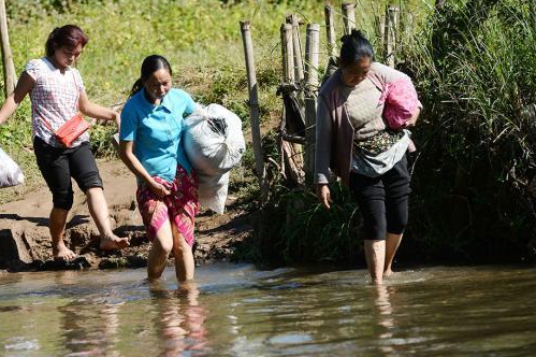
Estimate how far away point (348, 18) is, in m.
13.212
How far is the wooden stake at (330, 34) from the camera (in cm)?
1343.0
